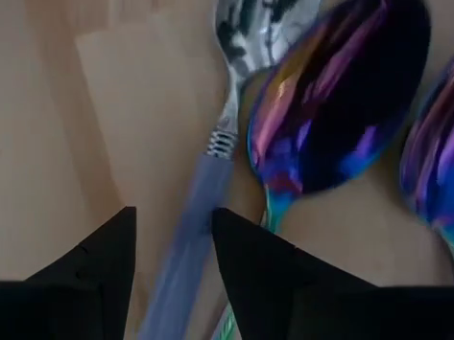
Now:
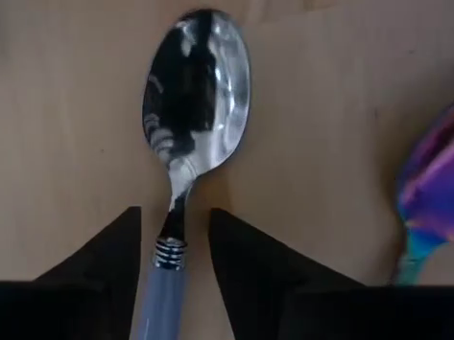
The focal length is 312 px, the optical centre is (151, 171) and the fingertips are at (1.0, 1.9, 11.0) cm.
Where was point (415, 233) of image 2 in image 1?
[272, 193]
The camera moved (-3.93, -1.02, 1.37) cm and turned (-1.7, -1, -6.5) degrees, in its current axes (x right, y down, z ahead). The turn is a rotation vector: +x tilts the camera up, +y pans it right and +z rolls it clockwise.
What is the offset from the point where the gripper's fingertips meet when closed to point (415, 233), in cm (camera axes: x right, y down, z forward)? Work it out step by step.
Same point in image 1: (272, 193)
Lens distortion: small
Corrected for the turn = (272, 193) rotated by (1.7, 1, 6.5) degrees = (275, 198)
Parallax in x = 275 - 415 = -140 px
Pixels from centre = 275 - 151 = 124 px
Depth = (focal length · move right - pixels from centre · move ahead) / parallax = (312 · (-3.93) - 124 · 1.37) / (-140) = (-1226.16 - 169.88) / (-140) = -1396.04 / (-140) = 10.0 cm
Right of the camera = (x - centre x) · depth / focal length = (415 - 151) · 10.0 / 312 = 8.5 cm
Down from the camera = (y - centre y) · depth / focal length = (233 - 171) · 10.0 / 312 = 2.0 cm
From the fingertips = (right, down, depth) - fingertips = (8.5, 2.0, 10.0) - (1.0, 1.9, 11.0) = (7.5, 0.1, -1.0) cm
Is that point where the fingertips would close? no
